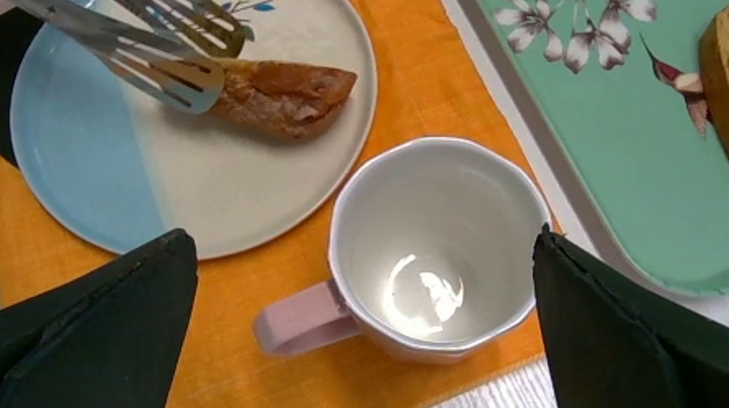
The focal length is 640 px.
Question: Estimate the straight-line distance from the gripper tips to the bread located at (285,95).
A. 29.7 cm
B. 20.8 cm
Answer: B

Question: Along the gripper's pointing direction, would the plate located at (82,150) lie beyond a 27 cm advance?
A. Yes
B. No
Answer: B

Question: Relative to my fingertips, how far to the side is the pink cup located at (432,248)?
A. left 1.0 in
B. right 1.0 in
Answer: B

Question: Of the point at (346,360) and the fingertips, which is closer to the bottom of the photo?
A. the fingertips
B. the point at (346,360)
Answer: B

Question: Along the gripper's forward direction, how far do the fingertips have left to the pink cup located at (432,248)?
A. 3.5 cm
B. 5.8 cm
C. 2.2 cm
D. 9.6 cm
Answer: D

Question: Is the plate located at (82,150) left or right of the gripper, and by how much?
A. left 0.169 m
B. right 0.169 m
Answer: A

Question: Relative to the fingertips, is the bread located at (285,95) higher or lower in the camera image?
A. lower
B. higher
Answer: B

